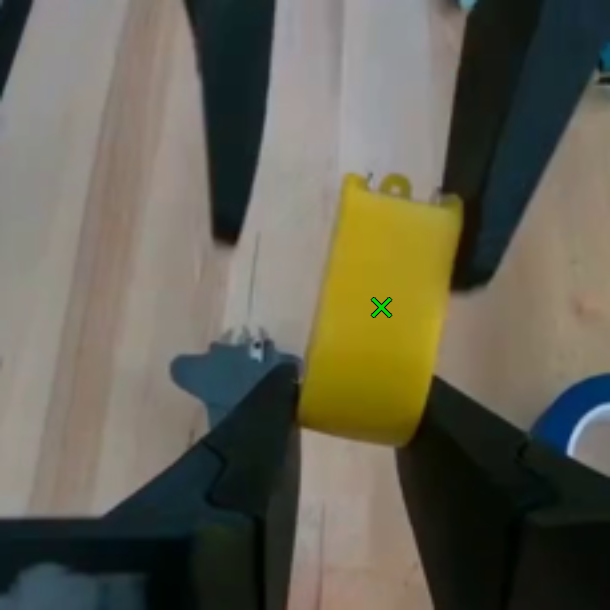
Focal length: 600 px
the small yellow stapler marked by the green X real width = 1.7 cm.
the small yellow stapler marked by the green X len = 3.5 cm.
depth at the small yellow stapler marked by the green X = 8.2 cm.
